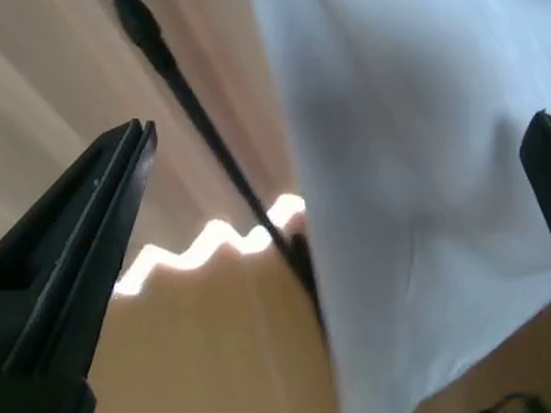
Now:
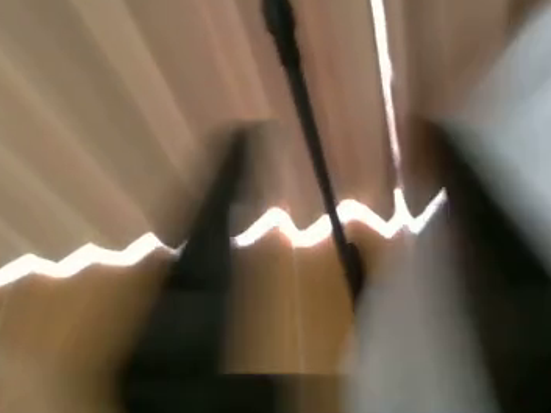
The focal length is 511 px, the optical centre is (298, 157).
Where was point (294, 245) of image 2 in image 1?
[243, 253]
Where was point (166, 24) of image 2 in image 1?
[46, 56]
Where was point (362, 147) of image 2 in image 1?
[281, 139]
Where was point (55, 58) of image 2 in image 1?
out of view
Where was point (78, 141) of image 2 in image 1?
out of view
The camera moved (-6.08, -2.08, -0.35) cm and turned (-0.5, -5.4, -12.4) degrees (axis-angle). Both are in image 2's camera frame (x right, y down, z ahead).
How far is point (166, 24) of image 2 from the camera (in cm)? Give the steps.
In image 1: (46, 56)
Lens distortion: small
Without the rotation = (46, 56) rotated by (0.5, 5.4, 12.4) degrees = (129, 10)
Parallax in x = 129 - 166 = -37 px
Pixels from centre = 129 - 298 = -169 px
Depth = (focal length * move right - pixels from centre * move ahead) / parallax = (511 * (-6.08) - (-169) * (-0.35)) / (-37) = (-3106.88 - 59.15) / (-37) = -3166.03 / (-37) = 85.6 cm
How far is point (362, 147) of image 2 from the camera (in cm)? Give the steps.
In image 1: (281, 139)
Lens distortion: small
Without the rotation = (281, 139) rotated by (0.5, 5.4, 12.4) degrees = (334, 136)
Parallax in x = 334 - 362 = -28 px
Pixels from centre = 334 - 298 = 36 px
Depth = (focal length * move right - pixels from centre * move ahead) / parallax = (511 * (-6.08) - 36 * (-0.35)) / (-28) = (-3106.88 - (-12.6)) / (-28) = -3094.28 / (-28) = 110.5 cm
